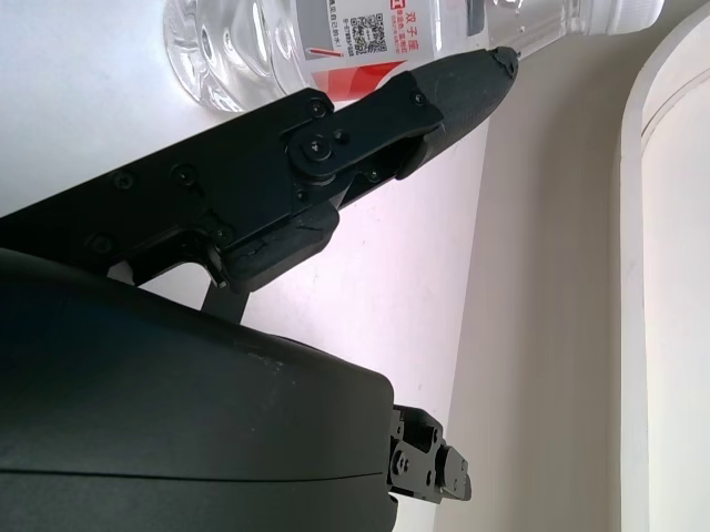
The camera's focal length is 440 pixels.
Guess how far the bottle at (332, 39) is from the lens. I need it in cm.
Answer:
17.5 cm
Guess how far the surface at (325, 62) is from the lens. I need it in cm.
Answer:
18.2 cm
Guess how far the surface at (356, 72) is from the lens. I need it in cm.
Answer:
18.1 cm
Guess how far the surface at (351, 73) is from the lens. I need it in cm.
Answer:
18.2 cm
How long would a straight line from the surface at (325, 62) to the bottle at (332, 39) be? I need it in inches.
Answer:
0.4 in
